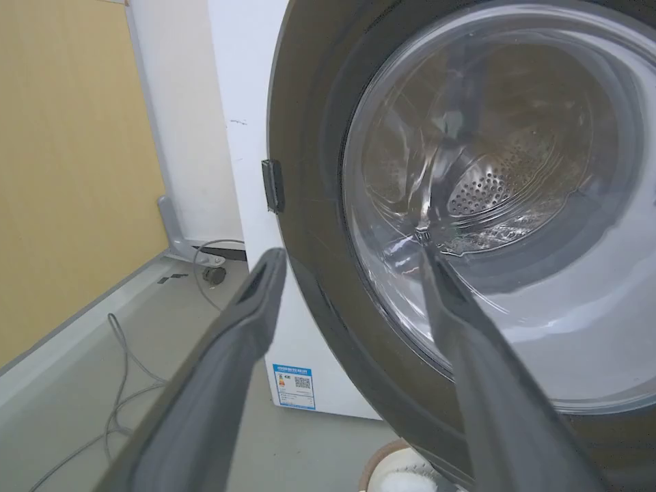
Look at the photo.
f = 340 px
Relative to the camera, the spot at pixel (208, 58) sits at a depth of 87.3 cm.
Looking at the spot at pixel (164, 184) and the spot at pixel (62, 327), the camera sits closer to the spot at pixel (62, 327).
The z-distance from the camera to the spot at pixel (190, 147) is 101.5 cm.
